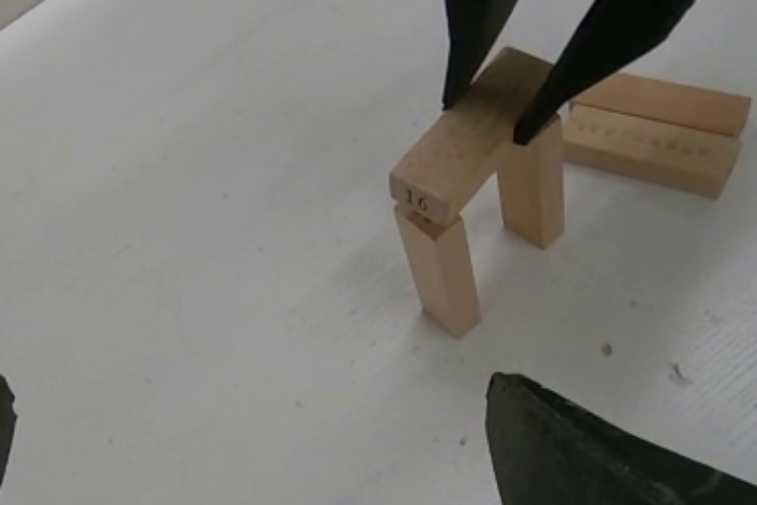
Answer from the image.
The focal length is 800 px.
To approach the flat plank seen at column 657, row 135 from the side facing the wood block tower seen at column 461, row 154, do I come in from the left or right, in the camera view? -> left
If this image had been mistakenly mirrored left-to-right, on which side of the flat plank seen at column 657, row 135 would the wood block tower seen at column 461, row 154 appear, right or left? -> right
